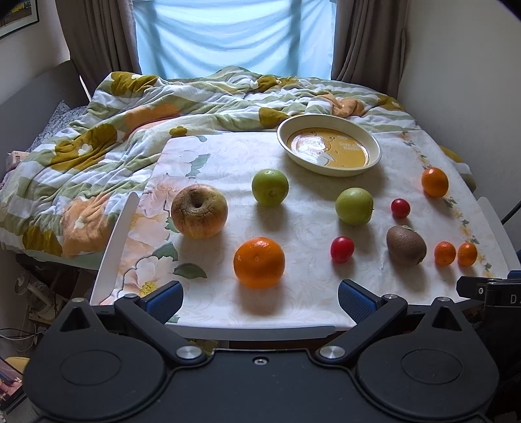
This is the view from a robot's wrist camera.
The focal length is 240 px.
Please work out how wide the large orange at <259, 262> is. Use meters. 0.054
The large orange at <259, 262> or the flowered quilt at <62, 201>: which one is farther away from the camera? flowered quilt
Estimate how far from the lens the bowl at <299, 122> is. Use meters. 0.458
